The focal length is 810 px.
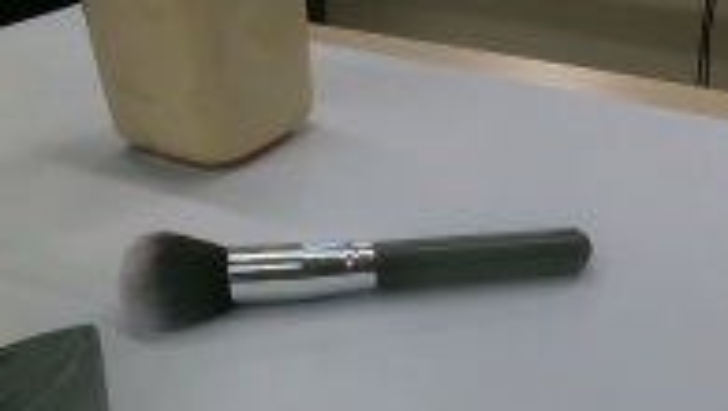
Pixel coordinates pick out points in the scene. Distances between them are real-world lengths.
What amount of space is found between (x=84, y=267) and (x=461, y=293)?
14.7 centimetres

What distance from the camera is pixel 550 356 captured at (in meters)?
0.252

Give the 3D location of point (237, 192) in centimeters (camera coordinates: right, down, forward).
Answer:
(-5.6, -0.5, 37.5)

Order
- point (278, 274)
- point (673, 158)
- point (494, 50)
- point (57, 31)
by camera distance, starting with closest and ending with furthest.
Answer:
point (278, 274) → point (673, 158) → point (57, 31) → point (494, 50)

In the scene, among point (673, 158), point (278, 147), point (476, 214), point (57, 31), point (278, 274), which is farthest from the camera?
point (57, 31)

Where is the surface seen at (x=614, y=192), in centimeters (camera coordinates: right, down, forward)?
(11.0, -0.6, 34.9)

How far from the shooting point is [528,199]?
34.8cm

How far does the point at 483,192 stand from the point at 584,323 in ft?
0.340

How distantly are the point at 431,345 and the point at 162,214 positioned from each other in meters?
0.151

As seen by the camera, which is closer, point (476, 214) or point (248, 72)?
point (476, 214)

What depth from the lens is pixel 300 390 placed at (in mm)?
248

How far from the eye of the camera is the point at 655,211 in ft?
1.086

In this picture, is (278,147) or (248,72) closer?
(248,72)

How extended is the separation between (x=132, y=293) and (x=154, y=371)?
0.032 meters

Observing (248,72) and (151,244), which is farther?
(248,72)

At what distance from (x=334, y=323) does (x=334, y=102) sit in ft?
0.692

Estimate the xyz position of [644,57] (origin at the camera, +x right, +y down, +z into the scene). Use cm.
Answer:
(52.4, -27.3, 151.1)

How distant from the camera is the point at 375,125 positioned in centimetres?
43.3

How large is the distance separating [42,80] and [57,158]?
0.132 meters

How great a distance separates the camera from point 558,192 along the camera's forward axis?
35.3 cm

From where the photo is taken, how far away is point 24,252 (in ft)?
1.111

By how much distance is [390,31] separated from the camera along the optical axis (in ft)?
5.924

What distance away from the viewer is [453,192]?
0.360m
